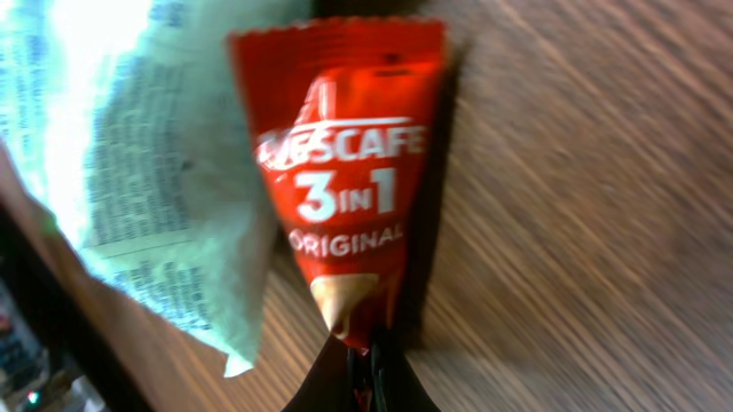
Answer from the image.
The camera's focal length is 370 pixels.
[request] Depth estimate for the spot at pixel (62,93), please. Round it.
[reply] 0.07 m
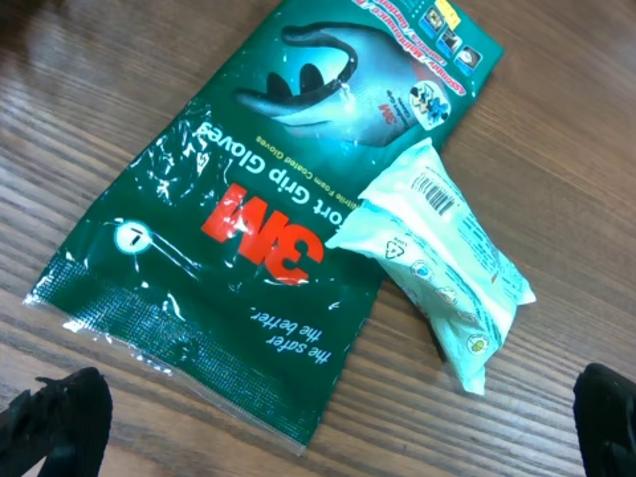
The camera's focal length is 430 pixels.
[request] Depth estimate for the spot at pixel (104,192), please. Round it.
[reply] 0.21 m
